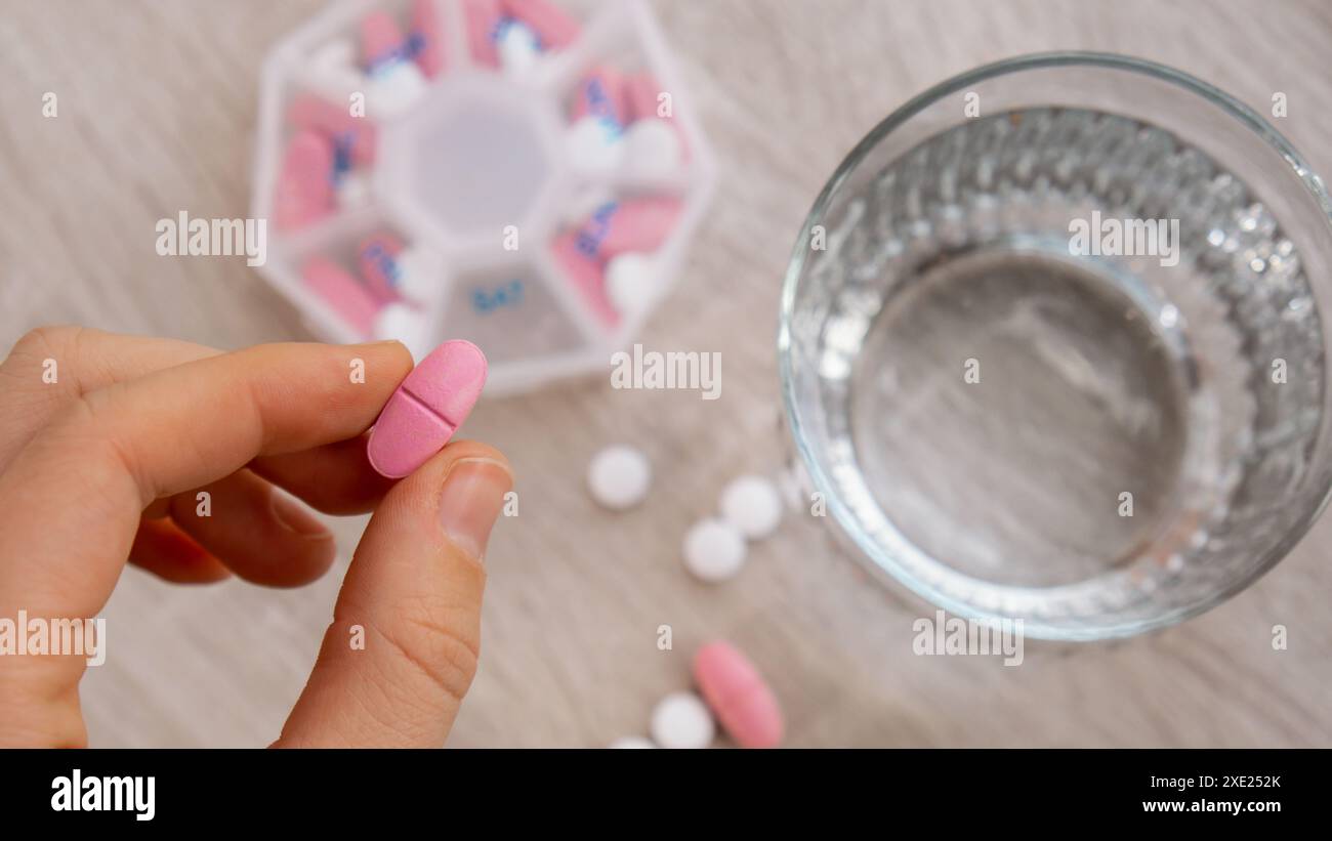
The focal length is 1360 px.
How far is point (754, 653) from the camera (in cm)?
20.4
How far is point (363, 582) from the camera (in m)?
0.15
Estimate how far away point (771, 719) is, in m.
0.20
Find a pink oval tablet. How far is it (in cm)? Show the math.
Position in the image: (426, 409)
Edge pixels: (378, 471), (475, 346)
Apparent size = √((475 - 378)² + (471 - 346)²) = 158 px
Physical size ≈ 1.8 cm
Depth = focal length · physical size / apparent size = 1360 · 1.8 / 158 = 15.5 cm
